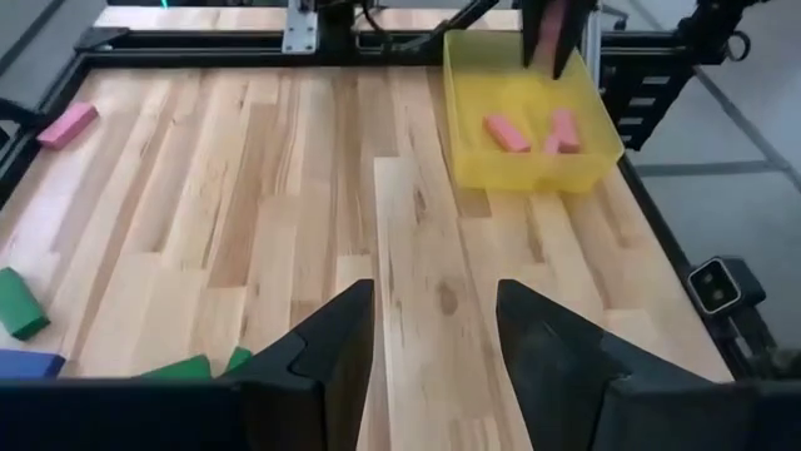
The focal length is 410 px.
**Report the distance the green block at <23, 318> lies ahead of the fingertips along the gripper's heading. Measure in inches. Answer in JSON.**
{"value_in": 8.1}

**Give the two-axis move, ignoring depth, that centers the gripper on the green block at <23, 318>. Measure in inches. Answer in JSON. Positive means right and down.**
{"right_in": -13.6, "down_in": 5.5}

**Lining up with the blue block at <23, 365> — what's the left/right and up/down move for the gripper in inches? Answer in JSON. Use signs: + is right and down.**
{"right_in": -12.7, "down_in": 6.4}

